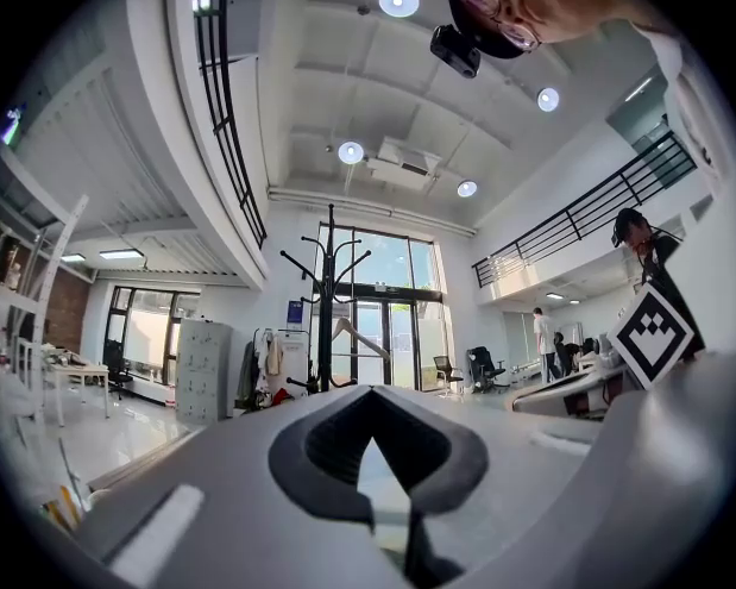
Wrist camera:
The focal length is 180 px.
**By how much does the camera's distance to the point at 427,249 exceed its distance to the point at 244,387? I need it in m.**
approximately 2.7 m

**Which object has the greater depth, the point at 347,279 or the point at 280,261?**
the point at 347,279

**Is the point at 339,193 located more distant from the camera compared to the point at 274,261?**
yes

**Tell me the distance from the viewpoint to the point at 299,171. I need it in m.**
approximately 4.1 m

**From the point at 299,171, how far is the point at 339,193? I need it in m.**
approximately 1.3 m

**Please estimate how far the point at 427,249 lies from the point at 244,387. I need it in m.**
approximately 5.7 m

